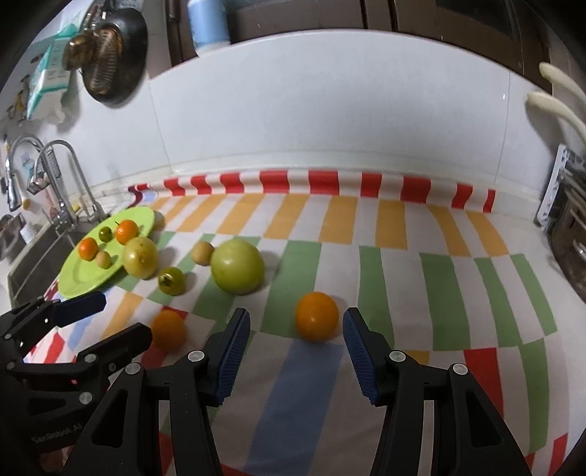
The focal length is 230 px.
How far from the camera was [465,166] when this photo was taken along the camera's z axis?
257 millimetres

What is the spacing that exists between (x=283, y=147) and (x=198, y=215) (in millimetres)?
168

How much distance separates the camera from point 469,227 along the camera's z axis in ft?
0.800

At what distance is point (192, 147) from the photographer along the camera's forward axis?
0.344 m

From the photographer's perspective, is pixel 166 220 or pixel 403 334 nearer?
pixel 403 334

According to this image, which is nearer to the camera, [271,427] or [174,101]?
[271,427]

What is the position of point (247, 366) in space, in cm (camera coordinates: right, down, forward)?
(-3.6, 8.6, 15.1)

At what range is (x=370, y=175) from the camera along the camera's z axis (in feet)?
0.949

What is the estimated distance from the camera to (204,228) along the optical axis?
295mm

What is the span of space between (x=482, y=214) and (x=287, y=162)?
1.057 ft

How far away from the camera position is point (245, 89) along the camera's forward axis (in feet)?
0.861

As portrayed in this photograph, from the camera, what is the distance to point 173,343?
5.96 inches

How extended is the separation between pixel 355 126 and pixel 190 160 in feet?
0.968

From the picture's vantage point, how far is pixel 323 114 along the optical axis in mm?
271

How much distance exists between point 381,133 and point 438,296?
0.227 meters

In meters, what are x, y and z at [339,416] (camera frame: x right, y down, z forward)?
(0.028, 0.108, 0.117)

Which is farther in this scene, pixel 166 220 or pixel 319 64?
pixel 166 220
